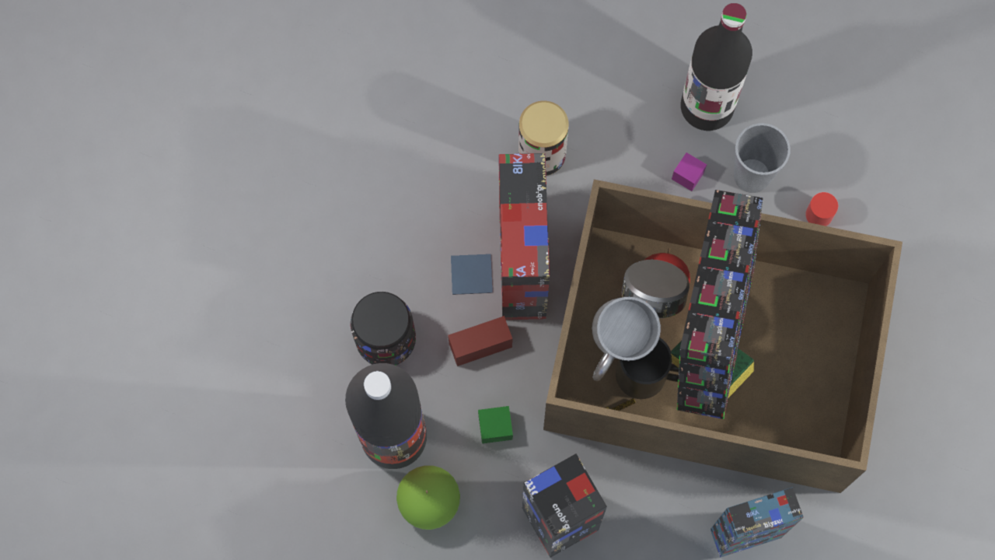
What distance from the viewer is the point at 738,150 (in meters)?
2.345

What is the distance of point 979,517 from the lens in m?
2.280

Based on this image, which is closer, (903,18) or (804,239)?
(804,239)

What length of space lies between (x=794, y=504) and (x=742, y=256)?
1.007 feet

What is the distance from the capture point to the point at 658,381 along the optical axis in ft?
7.347

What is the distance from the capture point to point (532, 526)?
227.5 cm

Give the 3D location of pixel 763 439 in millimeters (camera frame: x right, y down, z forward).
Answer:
(353, 212, 2307)

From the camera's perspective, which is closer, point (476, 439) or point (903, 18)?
point (476, 439)

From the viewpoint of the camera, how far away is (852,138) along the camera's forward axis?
2.430 m

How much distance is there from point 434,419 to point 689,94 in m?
0.558

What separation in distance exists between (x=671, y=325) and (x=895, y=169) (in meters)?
0.389

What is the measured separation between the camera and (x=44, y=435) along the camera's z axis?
2.317m

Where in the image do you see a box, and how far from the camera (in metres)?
[523,236], 2.175 metres

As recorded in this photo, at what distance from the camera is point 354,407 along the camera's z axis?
207.0cm

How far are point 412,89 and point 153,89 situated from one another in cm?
36.6

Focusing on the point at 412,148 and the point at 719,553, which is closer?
the point at 719,553

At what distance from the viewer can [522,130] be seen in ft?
7.567

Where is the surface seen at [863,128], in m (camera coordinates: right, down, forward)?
(0.512, -0.212, 2.434)

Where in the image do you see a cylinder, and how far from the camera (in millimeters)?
(822, 208), 2358 millimeters
